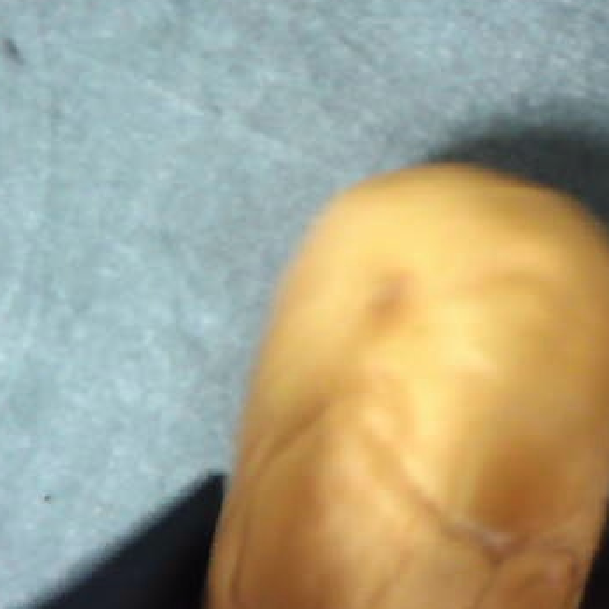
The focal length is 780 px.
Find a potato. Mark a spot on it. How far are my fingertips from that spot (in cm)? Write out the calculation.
Where the fingertips would meet: at (392, 495), depth ≈ 12.3 cm
Potato: at (444, 396), depth ≈ 8.0 cm
Forward = object depth - fingertip depth = 8.0 - 12.3 = -4.3 cm
Right of the fingertips ≈ 0.5 cm
Down from the fingertips ≈ -2.0 cm
Total distance = √(forward² + right² + down²) = √((-4.3)² + 0.5² + (-2.0)²) = 4.8 cm
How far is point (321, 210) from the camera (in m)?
0.130
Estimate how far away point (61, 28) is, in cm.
13.6
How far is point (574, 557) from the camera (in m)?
0.085
